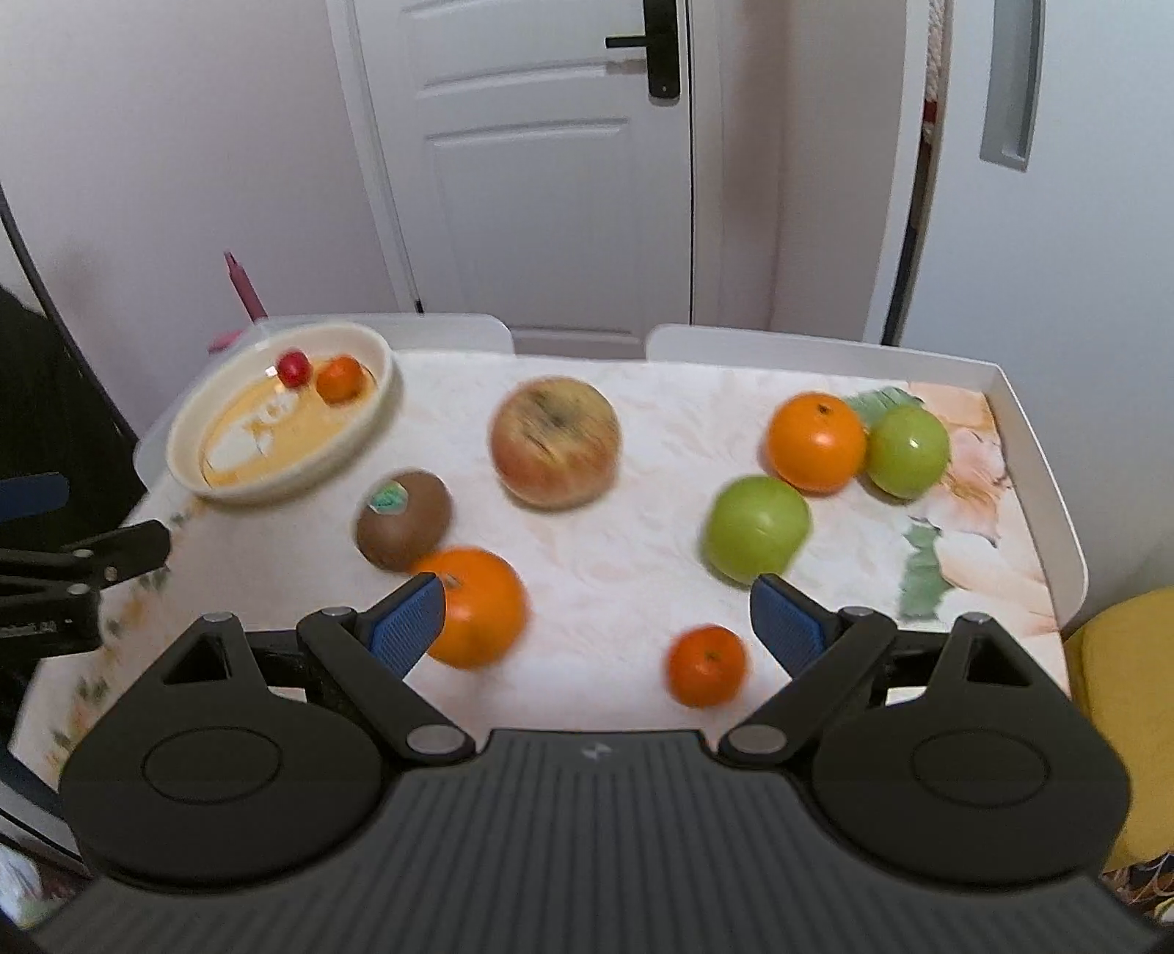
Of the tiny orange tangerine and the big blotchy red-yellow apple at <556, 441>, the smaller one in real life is the tiny orange tangerine.
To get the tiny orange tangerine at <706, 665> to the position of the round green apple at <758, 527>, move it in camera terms 1.1 inches right, 2.1 inches up and 1.2 inches forward.
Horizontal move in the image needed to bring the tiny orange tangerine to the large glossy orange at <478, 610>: left.
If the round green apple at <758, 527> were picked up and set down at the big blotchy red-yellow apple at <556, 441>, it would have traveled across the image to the left.
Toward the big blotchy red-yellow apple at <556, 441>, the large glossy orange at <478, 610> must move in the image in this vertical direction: up.
